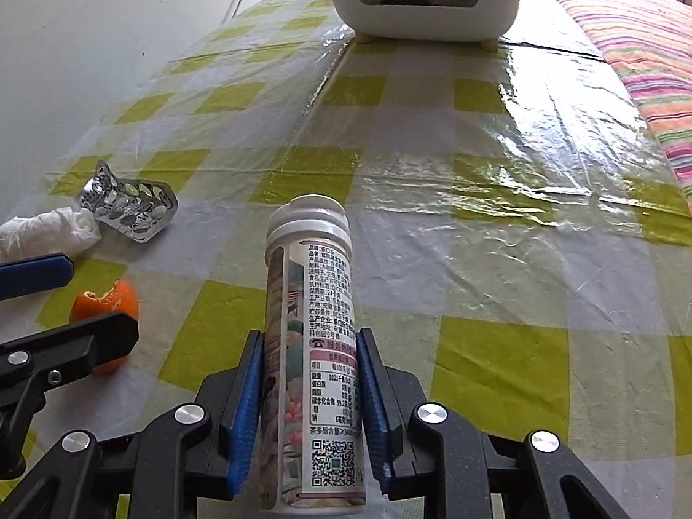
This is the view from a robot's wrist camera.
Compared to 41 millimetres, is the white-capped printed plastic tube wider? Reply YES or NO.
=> NO
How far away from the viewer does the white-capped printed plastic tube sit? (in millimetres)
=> 101 millimetres
